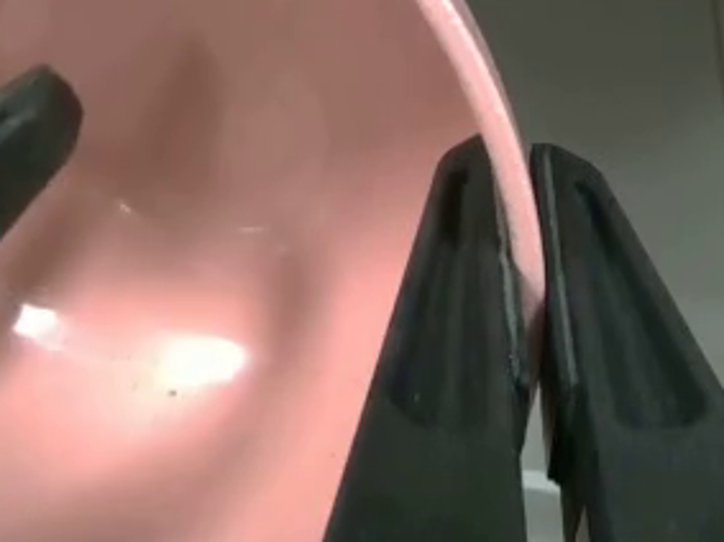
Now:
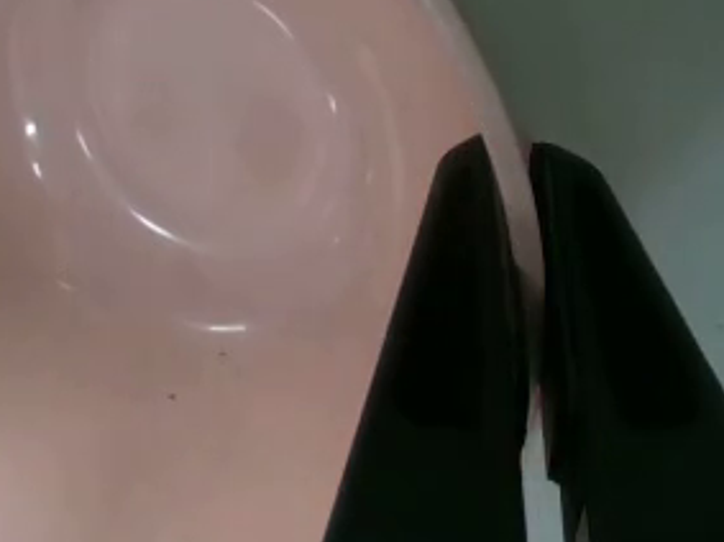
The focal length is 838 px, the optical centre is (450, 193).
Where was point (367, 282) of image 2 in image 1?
[300, 202]
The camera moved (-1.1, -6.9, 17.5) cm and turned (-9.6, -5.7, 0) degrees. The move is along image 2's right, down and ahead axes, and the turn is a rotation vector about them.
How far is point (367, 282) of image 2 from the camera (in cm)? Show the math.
Match in image 1: (300, 202)
Lens distortion: small
Without the rotation = (300, 202) rotated by (9.6, 5.7, 0) degrees = (384, 61)
Parallax in y = 61 - 282 = -221 px
Pixels from centre = 61 - 193 = -132 px
Depth = (focal length * move down - pixels from centre * move ahead) / parallax = (838 * (-6.9) - (-132) * 17.5) / (-221) = (-5782.2 - (-2310)) / (-221) = -3472.2 / (-221) = 15.7 cm
